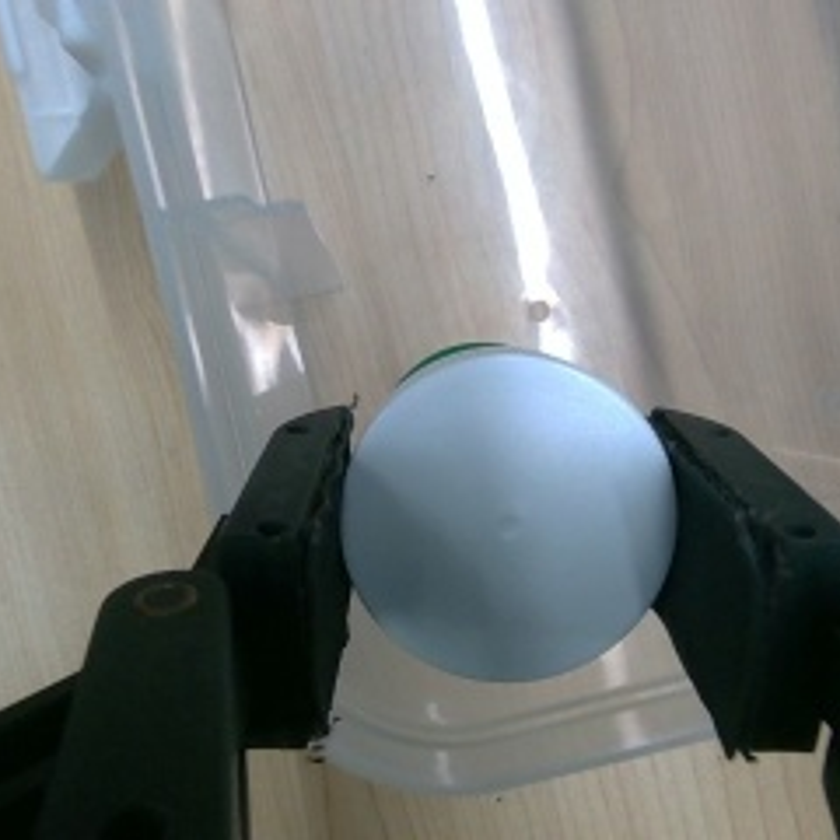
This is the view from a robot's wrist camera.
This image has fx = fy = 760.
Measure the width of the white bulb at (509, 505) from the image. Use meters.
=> 0.039 meters.
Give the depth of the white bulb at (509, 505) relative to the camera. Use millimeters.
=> 87 millimeters.
